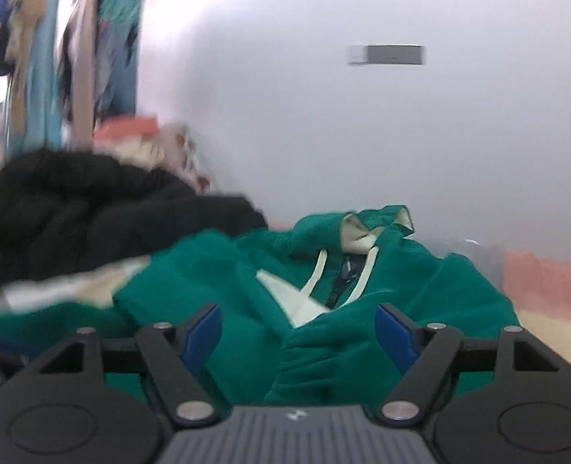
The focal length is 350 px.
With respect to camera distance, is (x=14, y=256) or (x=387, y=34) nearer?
(x=14, y=256)

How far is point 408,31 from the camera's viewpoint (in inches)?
49.90

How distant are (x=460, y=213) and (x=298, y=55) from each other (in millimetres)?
1049

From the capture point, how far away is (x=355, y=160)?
60.71 inches

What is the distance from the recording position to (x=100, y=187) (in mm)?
663

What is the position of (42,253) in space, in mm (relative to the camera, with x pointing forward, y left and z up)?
(450, 383, -36)

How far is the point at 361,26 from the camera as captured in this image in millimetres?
1346

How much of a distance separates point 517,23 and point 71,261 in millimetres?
1706

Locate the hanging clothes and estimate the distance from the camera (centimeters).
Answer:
(38, 42), 102.8 centimeters

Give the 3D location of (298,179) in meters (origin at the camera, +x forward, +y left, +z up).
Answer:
(1.683, -0.065, 0.255)

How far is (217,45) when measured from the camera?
65.69 inches

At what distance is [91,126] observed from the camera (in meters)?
1.288

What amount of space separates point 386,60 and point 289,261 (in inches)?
48.11

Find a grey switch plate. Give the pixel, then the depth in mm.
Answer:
(392, 54), 1333 mm

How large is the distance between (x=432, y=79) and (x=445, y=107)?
13.5 centimetres

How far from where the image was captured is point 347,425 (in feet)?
0.176

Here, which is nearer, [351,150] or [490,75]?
[490,75]

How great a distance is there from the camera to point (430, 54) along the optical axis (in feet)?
4.135

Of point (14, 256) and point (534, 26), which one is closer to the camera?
point (14, 256)
